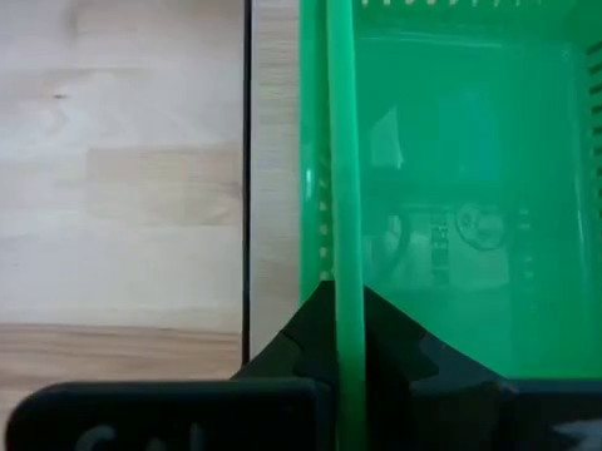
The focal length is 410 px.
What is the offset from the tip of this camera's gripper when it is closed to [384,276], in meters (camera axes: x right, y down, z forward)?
(0.026, 0.002, 0.066)

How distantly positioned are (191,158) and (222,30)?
0.07 meters

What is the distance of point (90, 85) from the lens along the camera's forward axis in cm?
21.0

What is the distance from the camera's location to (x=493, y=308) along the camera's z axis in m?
0.18

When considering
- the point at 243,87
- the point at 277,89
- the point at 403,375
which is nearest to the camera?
the point at 403,375

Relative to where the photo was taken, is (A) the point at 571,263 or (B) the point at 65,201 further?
(B) the point at 65,201

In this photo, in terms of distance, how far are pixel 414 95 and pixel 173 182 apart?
0.410ft

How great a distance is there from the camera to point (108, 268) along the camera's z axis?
8.26 inches

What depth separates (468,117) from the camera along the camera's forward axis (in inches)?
7.37

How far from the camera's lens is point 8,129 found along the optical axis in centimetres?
21.2

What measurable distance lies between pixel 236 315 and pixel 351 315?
0.455ft

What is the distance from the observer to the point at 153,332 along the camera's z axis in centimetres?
20.9

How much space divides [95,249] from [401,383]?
0.19 meters

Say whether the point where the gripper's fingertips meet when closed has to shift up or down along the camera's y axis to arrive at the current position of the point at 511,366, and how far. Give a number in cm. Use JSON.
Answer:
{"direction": "down", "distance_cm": 4.3}

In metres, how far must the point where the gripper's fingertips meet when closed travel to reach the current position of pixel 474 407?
0.07

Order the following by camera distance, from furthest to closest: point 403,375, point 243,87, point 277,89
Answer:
point 243,87, point 277,89, point 403,375

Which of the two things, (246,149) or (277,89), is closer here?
(277,89)

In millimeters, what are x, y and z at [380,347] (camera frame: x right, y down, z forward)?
(14, 21, 70)

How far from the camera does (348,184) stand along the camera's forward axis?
0.08 meters

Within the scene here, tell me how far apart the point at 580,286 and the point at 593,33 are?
11.4cm

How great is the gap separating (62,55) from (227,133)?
97 millimetres

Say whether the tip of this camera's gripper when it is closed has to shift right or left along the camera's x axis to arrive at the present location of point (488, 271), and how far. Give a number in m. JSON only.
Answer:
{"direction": "right", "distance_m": 0.074}

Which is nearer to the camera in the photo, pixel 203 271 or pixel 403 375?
pixel 403 375

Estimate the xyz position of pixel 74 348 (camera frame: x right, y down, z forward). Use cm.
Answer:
(-11.9, 6.5, 21.1)

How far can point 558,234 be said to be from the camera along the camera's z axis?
0.18m

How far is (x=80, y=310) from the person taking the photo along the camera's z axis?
21.1 centimetres

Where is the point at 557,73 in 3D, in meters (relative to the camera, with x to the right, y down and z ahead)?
(0.121, -0.072, 0.190)
